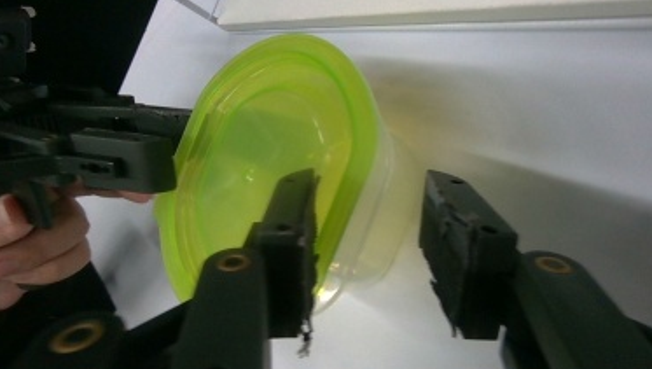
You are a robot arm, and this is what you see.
Q: What distance separates pixel (x=579, y=126) from the camera?
A: 12.3 cm B: 7.1 cm
A: A: 12.3 cm
Q: is pixel (x=296, y=243) further away than 13 cm from cam
A: Yes B: No
A: B: No
Q: Estimate how far pixel (x=563, y=326) lies from pixel (x=483, y=189) in the physical scene.
A: 9.1 cm B: 22.5 cm C: 14.3 cm
A: A: 9.1 cm
Q: Determine the distance from pixel (x=527, y=280) to pixel (x=514, y=275). [centimeters]
A: 0.4 cm
